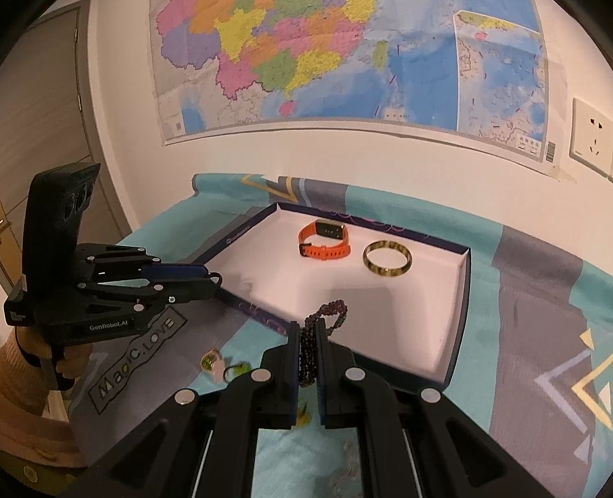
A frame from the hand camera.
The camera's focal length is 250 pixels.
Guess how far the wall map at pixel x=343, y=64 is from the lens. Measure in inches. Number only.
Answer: 11.2
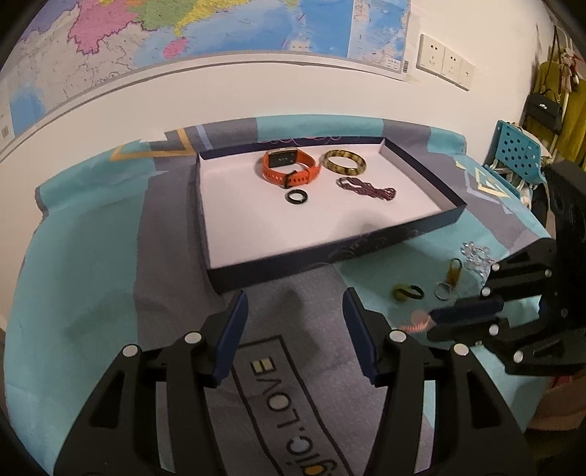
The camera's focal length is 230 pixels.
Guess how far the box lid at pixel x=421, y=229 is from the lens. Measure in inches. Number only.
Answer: 8.2
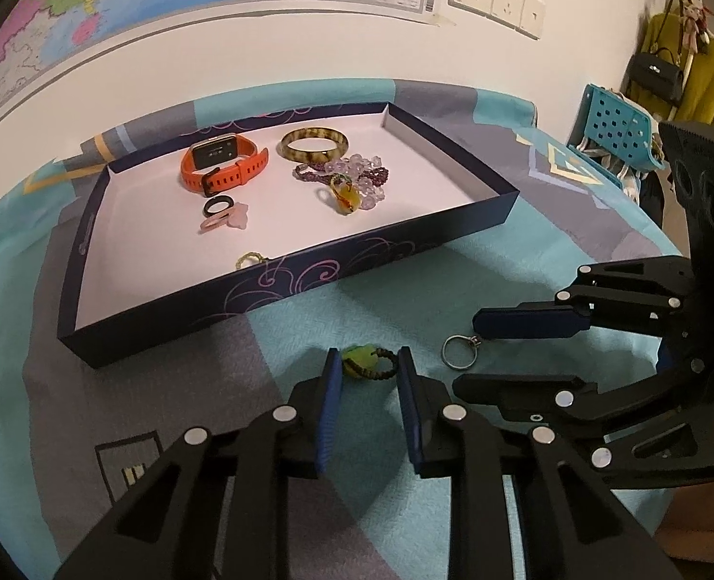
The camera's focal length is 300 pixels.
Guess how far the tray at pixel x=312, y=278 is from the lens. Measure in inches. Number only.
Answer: 5.8
